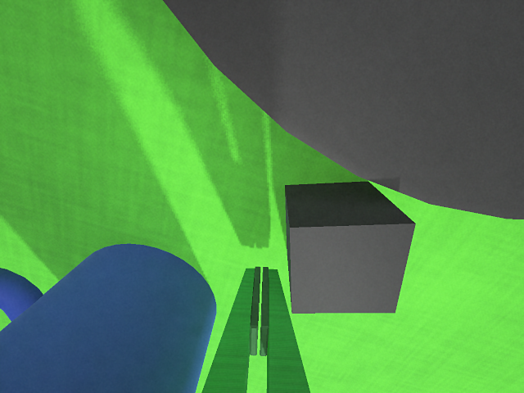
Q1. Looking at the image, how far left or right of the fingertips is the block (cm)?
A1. Right: 2.3 centimeters

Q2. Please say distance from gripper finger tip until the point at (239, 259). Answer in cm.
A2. 1.6 centimeters

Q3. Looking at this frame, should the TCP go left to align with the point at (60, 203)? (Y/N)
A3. Y

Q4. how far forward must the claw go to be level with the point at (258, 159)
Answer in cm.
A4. 1.0 centimeters

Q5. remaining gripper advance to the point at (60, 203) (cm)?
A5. 1.3 centimeters

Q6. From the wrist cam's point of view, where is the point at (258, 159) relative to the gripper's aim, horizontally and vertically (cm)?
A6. Left: 0.1 centimeters / up: 4.6 centimeters

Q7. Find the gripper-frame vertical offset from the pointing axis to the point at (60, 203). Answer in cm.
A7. Up: 2.6 centimeters

